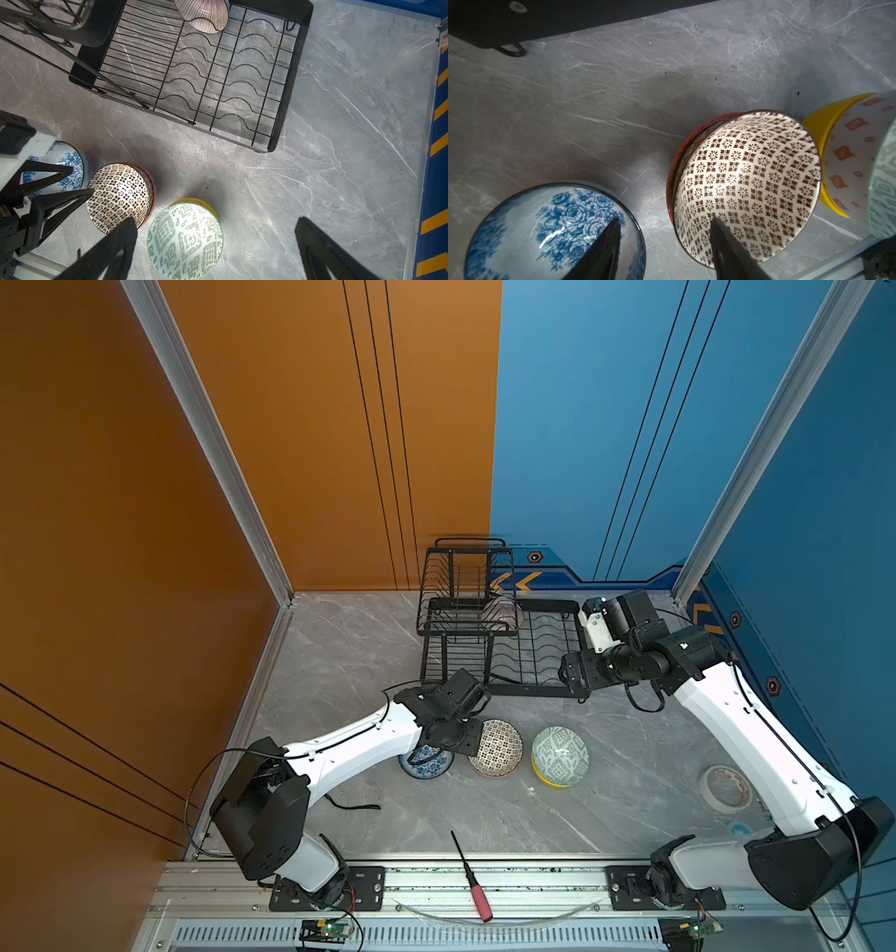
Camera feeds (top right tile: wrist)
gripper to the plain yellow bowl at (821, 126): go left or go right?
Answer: Right
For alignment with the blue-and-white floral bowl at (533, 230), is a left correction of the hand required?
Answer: Yes
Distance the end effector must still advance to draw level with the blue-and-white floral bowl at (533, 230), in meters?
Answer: 0.031 meters
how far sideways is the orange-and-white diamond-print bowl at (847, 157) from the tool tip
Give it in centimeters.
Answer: Right by 13.8 centimeters
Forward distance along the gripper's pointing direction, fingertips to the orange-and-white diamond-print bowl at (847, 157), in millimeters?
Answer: 36 millimeters
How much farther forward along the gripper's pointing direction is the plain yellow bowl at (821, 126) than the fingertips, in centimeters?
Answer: 7.0 centimeters
